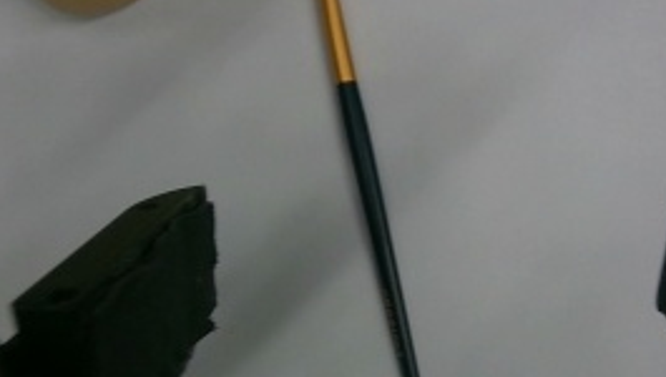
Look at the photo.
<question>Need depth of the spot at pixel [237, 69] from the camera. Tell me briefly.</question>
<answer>The spot at pixel [237, 69] appears at a camera distance of 189 mm.</answer>
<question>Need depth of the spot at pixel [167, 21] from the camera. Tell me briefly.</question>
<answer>The spot at pixel [167, 21] appears at a camera distance of 189 mm.</answer>
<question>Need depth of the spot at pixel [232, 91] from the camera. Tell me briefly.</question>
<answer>The spot at pixel [232, 91] appears at a camera distance of 189 mm.</answer>
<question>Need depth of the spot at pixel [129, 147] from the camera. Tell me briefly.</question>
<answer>The spot at pixel [129, 147] appears at a camera distance of 184 mm.</answer>
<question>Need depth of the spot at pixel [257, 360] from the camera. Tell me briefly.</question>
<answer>The spot at pixel [257, 360] appears at a camera distance of 180 mm.</answer>
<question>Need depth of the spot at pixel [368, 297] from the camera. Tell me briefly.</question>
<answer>The spot at pixel [368, 297] appears at a camera distance of 185 mm.</answer>
